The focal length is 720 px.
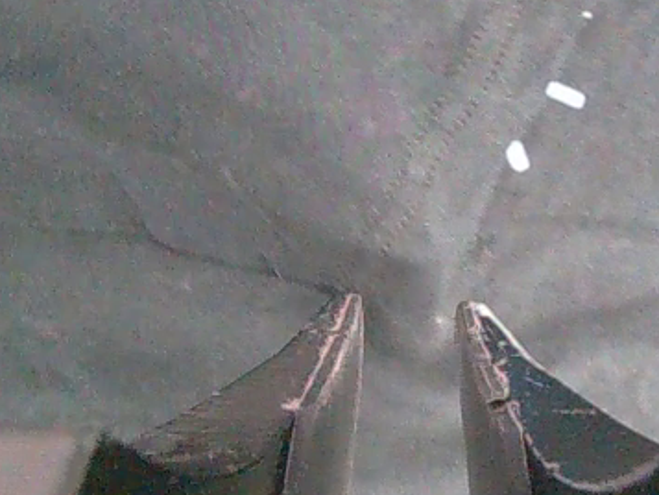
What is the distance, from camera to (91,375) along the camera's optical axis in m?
0.162

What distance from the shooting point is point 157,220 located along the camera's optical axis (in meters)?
0.153

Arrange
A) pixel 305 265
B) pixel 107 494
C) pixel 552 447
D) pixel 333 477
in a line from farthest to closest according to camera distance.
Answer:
pixel 305 265 > pixel 333 477 > pixel 552 447 > pixel 107 494

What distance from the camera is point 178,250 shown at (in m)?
0.156

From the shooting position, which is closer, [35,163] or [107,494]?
[107,494]

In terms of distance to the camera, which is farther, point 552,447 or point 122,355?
point 122,355

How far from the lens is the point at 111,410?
0.165 meters

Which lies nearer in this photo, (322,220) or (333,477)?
(333,477)

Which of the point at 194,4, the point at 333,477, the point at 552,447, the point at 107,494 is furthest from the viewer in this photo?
the point at 194,4

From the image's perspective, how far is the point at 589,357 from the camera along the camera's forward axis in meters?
0.179

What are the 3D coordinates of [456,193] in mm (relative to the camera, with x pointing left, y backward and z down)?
(-29, -161, -12)

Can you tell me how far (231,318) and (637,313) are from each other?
101 millimetres

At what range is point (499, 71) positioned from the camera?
0.154 meters

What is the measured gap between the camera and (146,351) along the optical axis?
16.2 centimetres

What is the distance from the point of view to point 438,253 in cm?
16.5

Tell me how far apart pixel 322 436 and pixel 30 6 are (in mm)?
96

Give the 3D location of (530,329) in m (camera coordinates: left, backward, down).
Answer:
(-0.050, -0.173, 0.020)

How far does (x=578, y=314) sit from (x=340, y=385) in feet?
0.283

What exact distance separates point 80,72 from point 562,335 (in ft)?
0.404

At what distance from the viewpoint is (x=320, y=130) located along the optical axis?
0.152 meters

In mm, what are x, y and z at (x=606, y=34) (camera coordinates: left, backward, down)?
(-62, -153, -48)

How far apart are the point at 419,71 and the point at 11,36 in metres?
0.078

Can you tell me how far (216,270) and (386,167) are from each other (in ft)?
0.140
